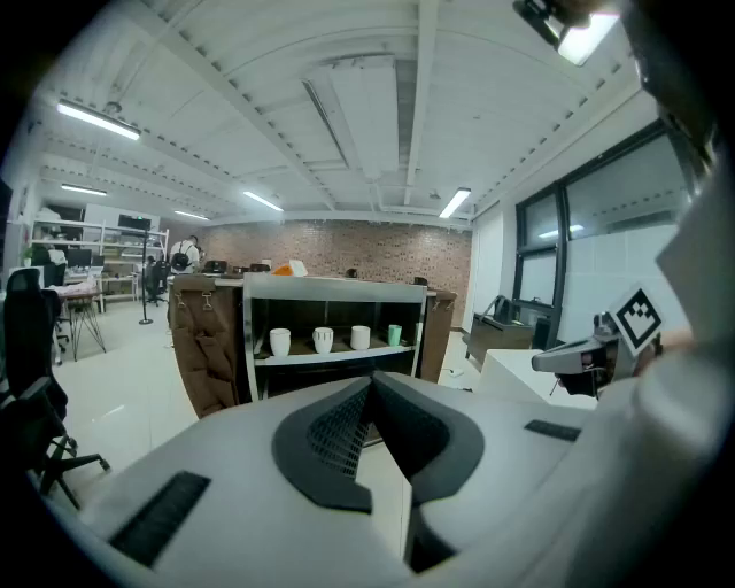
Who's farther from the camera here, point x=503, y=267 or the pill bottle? not found
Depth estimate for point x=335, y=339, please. 2.8 ft
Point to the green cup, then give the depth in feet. x=395, y=334, 2.7 ft
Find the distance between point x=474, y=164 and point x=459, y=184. 2.1 ft
